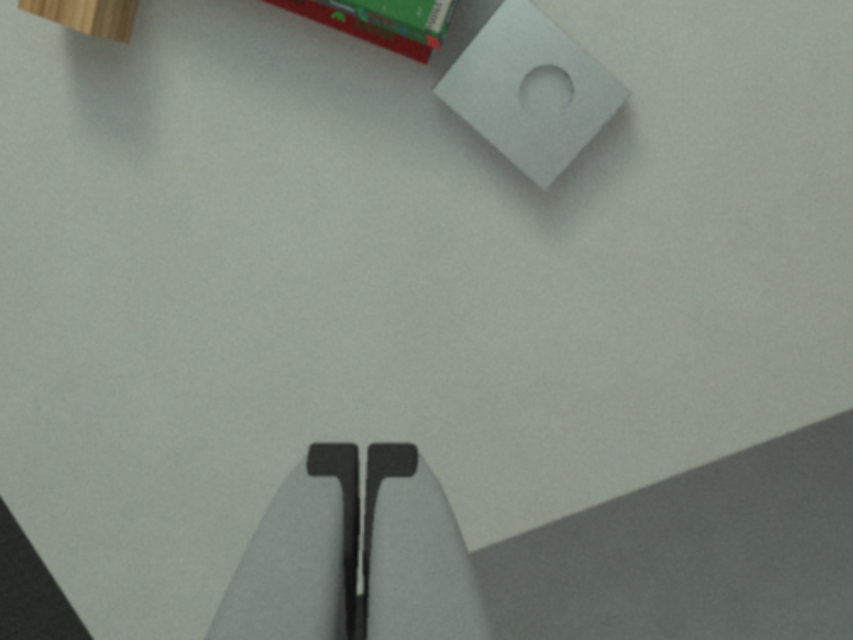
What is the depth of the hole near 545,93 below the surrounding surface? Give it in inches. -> About 0.2 inches
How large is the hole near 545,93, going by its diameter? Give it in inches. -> About 0.9 inches
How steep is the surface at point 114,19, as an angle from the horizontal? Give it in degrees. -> About 90 deg
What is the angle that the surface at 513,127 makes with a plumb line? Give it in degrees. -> About 90 deg
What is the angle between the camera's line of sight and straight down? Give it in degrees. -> About 15 deg
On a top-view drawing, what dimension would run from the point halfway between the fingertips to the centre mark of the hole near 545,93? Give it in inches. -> About 2.6 inches
